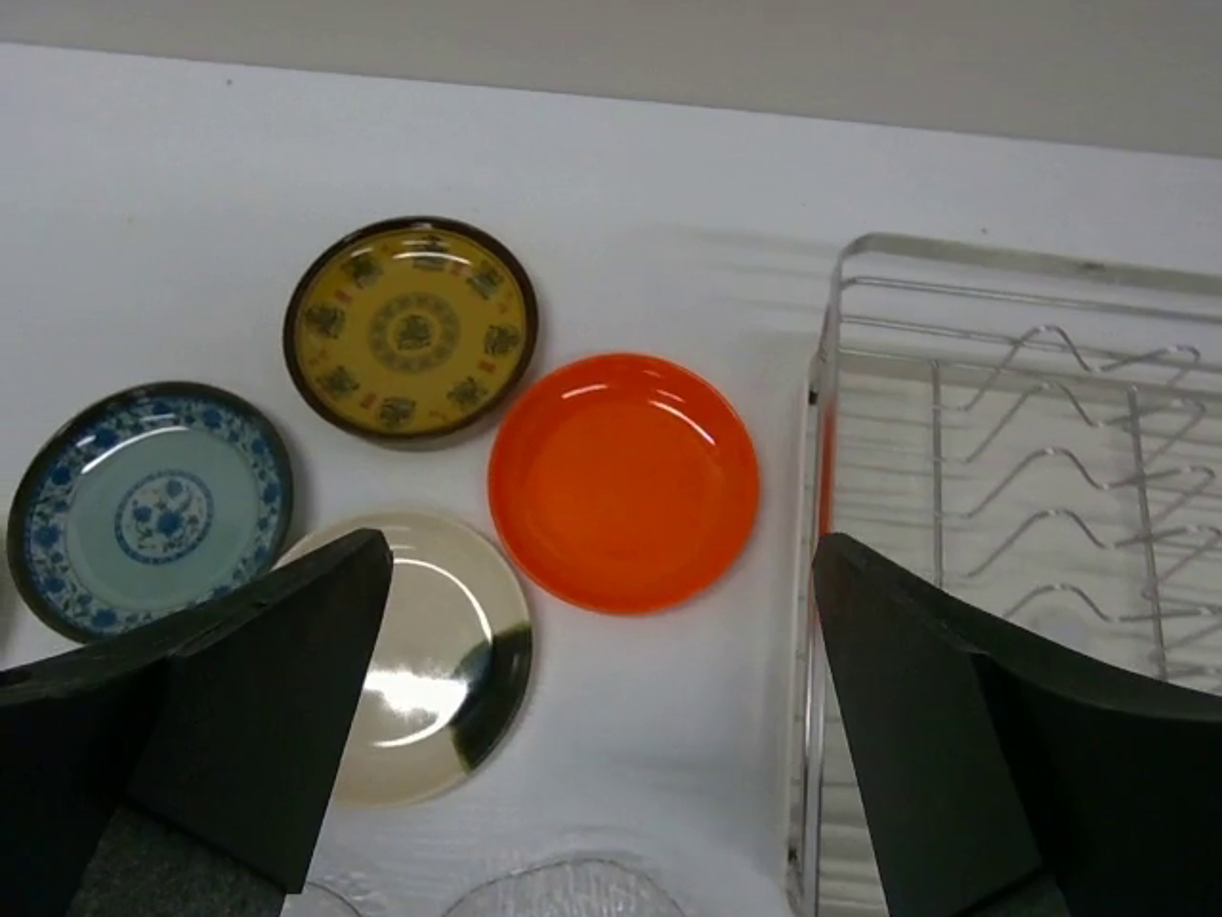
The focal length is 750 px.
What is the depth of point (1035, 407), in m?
0.455
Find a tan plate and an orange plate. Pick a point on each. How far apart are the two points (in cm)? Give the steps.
Tan plate: at (413, 316), depth ≈ 46.5 cm
Orange plate: at (621, 472), depth ≈ 43.3 cm
Difference across the image ≈ 16.1 cm
Depth difference = 46.5 - 43.3 = 3.2 cm
Straight-line distance = √(difference across the image² + depth difference²) = √(16.1² + 3.2²) = 16.4 cm
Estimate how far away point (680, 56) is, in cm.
48.8
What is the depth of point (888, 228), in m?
0.502
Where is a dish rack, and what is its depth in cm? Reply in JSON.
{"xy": [1016, 415], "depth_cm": 44.9}
